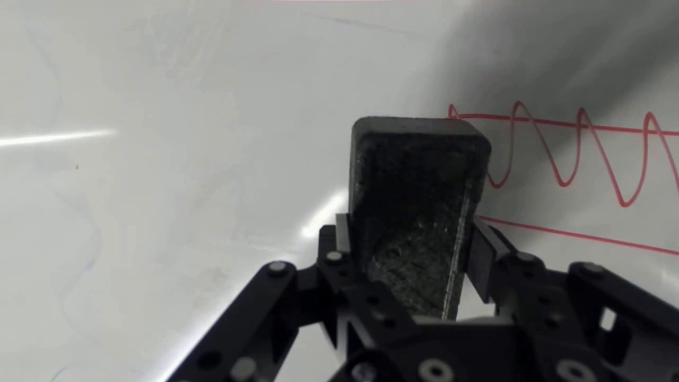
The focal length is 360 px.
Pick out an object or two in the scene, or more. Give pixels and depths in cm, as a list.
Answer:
- black block-shaped eraser (419, 165): 13.8 cm

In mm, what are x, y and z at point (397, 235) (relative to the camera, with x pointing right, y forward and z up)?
(26, 147, -18)

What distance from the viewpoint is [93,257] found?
0.289 meters

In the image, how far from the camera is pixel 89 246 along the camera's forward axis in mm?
287

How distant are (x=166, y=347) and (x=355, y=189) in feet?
0.802

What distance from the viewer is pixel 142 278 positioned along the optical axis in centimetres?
28.3

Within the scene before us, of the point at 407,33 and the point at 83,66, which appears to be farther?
the point at 83,66

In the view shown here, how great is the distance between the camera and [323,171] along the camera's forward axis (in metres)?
0.227

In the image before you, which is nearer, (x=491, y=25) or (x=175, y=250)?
(x=491, y=25)

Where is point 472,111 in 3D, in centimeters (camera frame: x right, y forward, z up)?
(7.6, 19.9, 4.3)

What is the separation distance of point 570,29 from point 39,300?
432mm

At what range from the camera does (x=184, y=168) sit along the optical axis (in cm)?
25.1

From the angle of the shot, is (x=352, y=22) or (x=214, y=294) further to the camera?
(x=214, y=294)

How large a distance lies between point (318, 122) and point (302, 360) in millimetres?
172

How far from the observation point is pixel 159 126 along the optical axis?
0.248m

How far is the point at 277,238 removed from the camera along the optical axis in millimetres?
247

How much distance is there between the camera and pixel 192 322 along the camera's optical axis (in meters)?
0.281

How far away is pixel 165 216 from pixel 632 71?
0.959 ft
